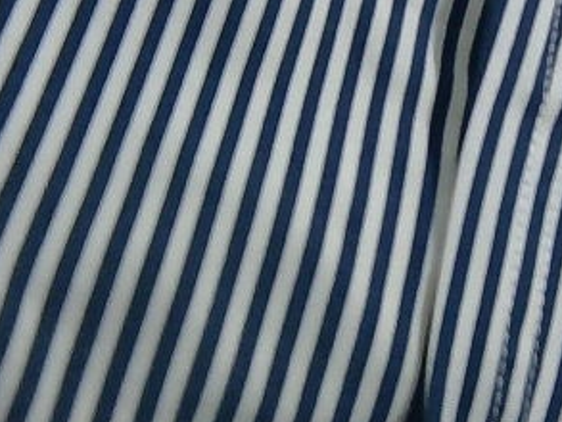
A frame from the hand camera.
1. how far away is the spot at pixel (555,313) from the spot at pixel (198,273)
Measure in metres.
0.068
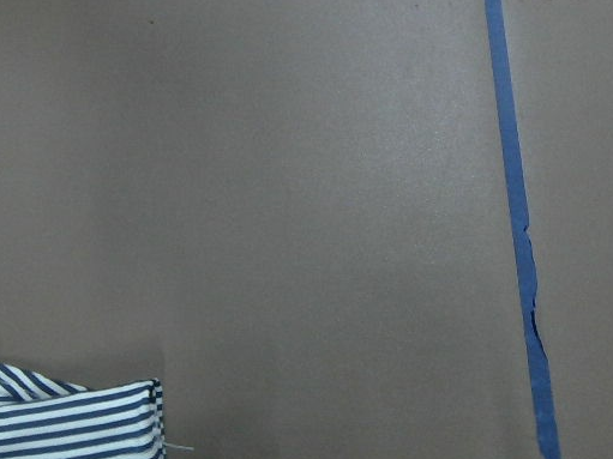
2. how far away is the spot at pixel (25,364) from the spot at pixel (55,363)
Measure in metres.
0.017
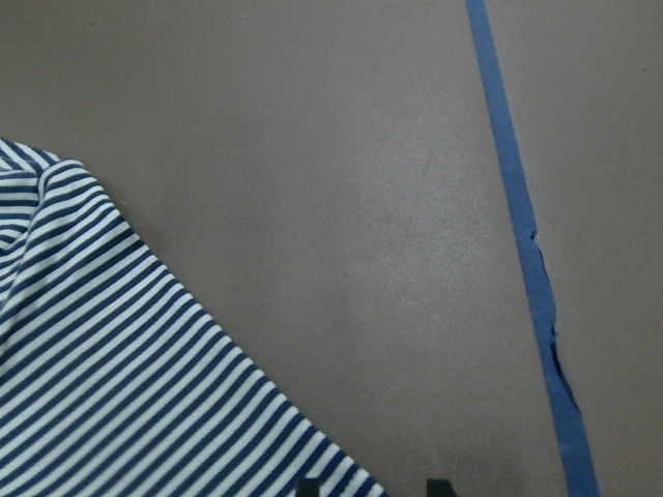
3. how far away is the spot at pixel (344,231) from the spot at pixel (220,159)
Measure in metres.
0.071
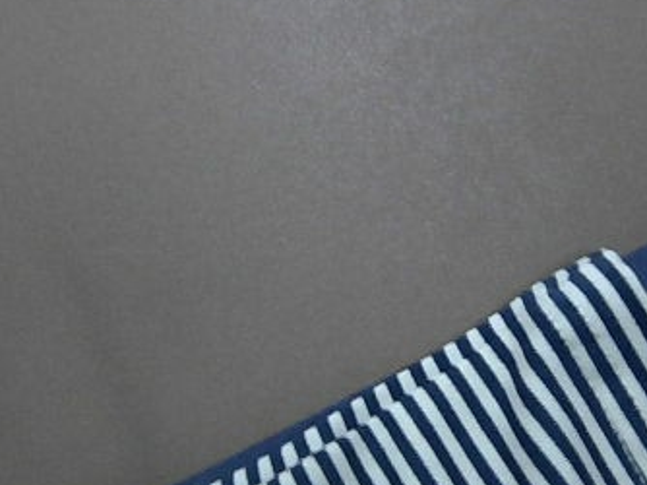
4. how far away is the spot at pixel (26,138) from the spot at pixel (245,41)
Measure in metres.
0.064
